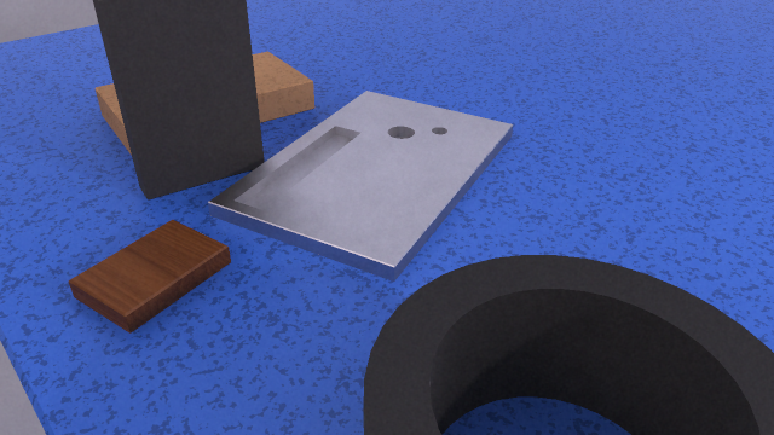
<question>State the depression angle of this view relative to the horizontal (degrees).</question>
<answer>35</answer>
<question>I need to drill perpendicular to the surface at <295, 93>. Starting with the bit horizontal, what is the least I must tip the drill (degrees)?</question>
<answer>0</answer>
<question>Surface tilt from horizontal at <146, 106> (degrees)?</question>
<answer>90</answer>
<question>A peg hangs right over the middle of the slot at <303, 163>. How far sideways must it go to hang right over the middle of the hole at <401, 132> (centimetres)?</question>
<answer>6.2</answer>
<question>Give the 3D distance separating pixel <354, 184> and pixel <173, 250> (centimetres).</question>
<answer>9.1</answer>
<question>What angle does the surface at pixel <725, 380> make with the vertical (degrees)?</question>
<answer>1</answer>
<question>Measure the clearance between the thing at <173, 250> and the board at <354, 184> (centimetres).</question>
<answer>2.0</answer>
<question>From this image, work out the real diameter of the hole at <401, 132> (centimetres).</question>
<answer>1.5</answer>
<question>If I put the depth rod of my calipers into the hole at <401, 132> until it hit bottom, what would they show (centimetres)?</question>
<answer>0.6</answer>
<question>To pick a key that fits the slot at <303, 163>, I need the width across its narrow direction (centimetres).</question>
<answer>1.7</answer>
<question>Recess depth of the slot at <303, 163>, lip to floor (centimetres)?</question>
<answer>0.5</answer>
